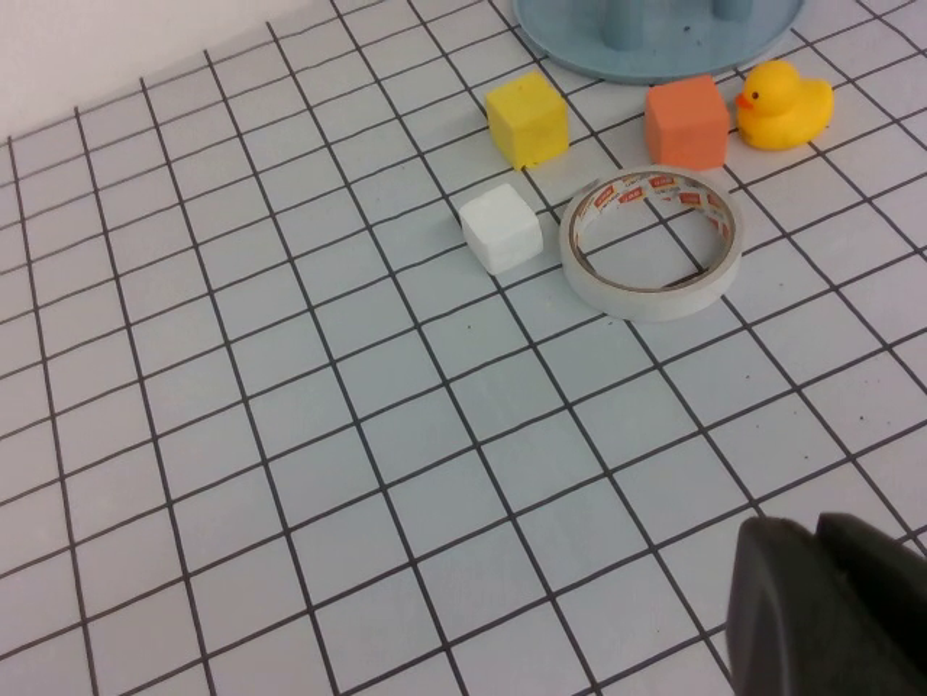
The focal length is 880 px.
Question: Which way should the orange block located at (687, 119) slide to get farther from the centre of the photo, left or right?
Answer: right

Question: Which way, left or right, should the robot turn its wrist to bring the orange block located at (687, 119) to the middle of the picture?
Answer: right

